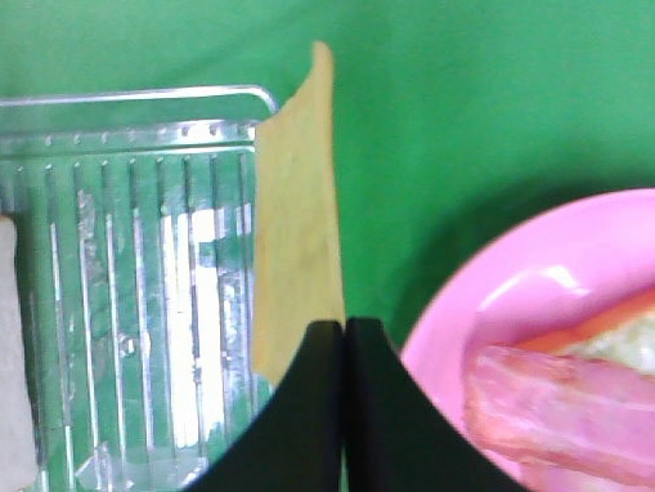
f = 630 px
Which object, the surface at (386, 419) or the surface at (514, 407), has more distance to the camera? The surface at (514, 407).
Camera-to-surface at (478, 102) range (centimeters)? Around 26.0 cm.
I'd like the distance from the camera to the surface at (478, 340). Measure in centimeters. Around 27.3 cm.
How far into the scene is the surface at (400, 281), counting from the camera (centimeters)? Around 27.2 cm.
